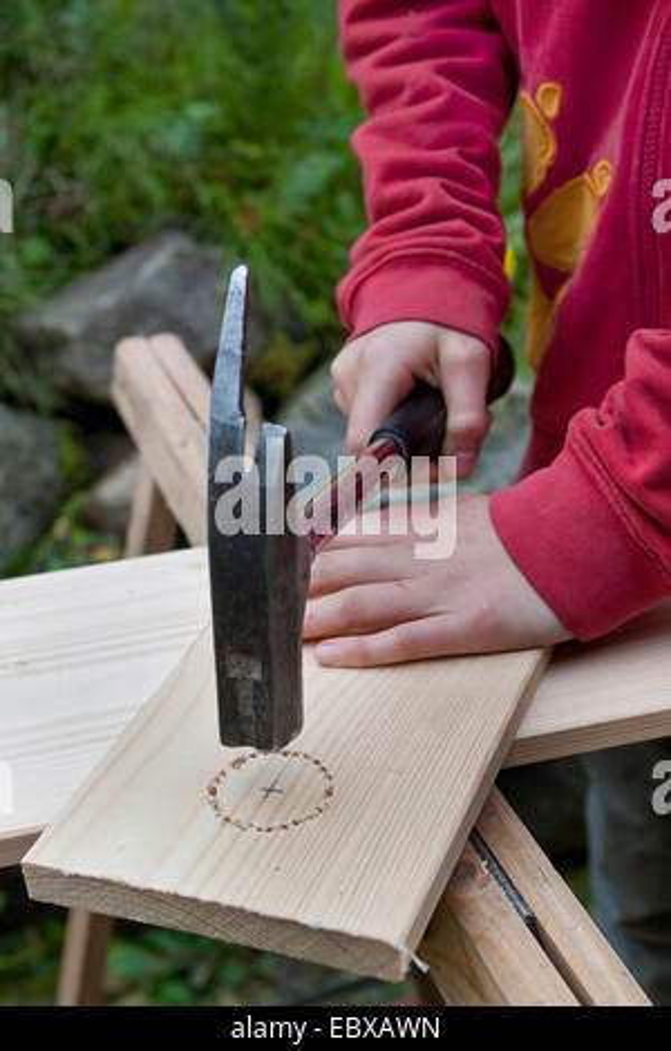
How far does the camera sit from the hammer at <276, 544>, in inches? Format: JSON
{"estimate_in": 24.1}
